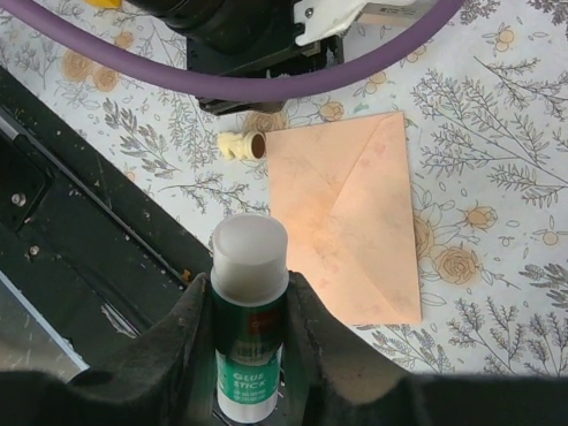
[request] So is the point at (22, 108) further from the camera than 800 mm, would you say? Answer yes or no.
[reply] no
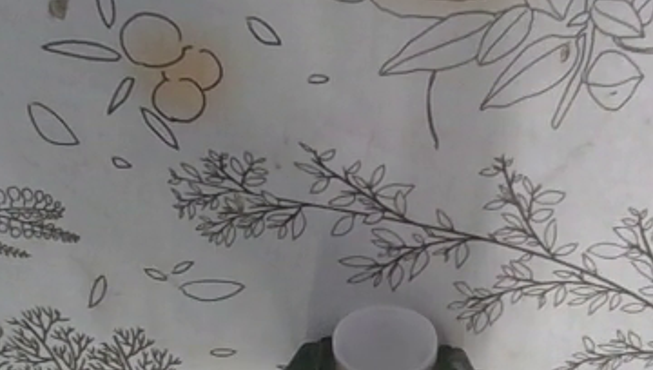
[request] So is the point at (610, 311) further from the camera than 200 mm, would you say? Answer yes or no.
[reply] no
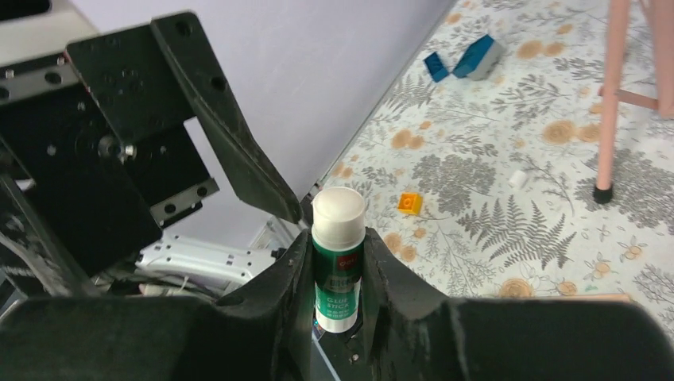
[request] So is the point at (353, 134) further from the camera than 400 mm, would you say? Answer yes or no.
[reply] yes
